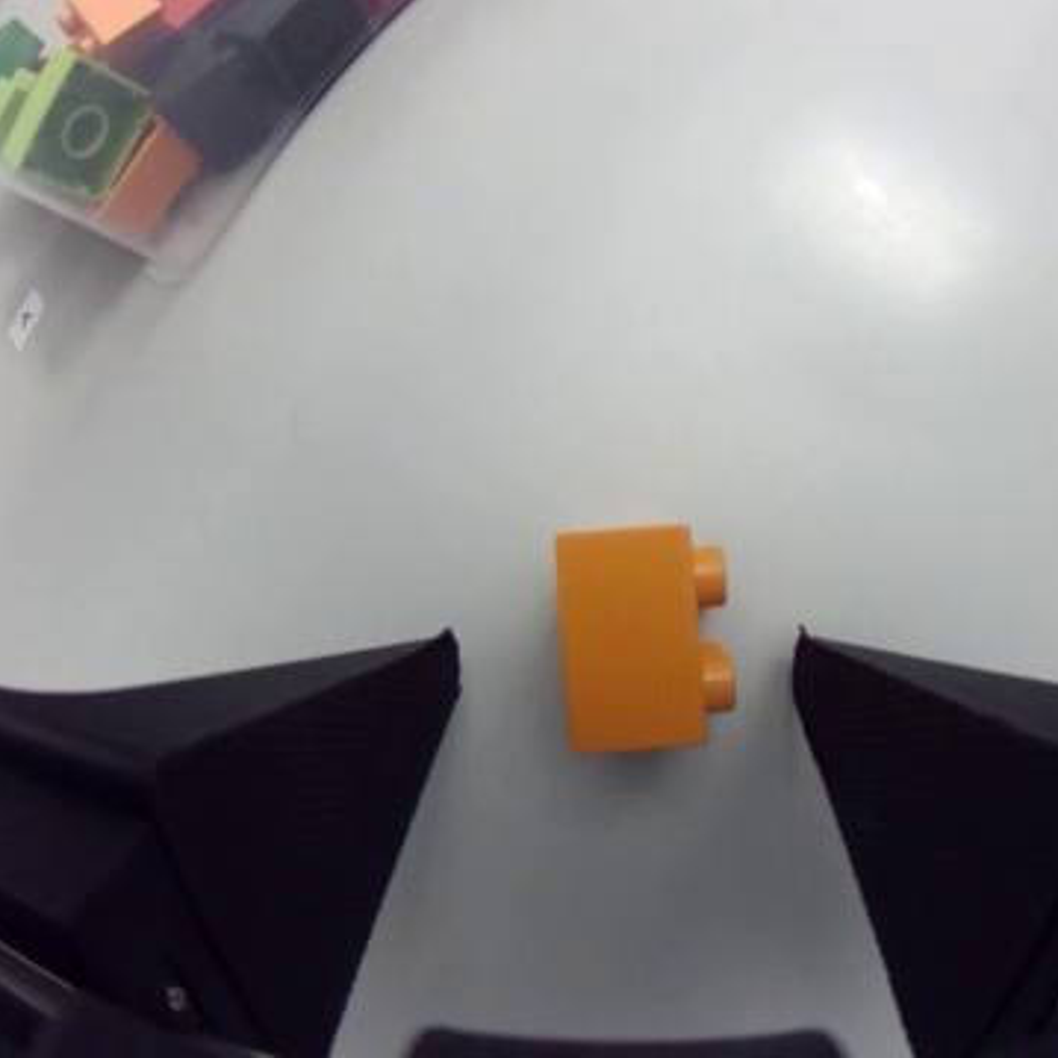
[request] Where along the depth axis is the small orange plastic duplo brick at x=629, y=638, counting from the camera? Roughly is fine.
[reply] about 91 mm
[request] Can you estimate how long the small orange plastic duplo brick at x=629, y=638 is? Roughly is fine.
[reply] about 32 mm
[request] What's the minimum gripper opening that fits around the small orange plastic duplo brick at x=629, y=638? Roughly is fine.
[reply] about 19 mm
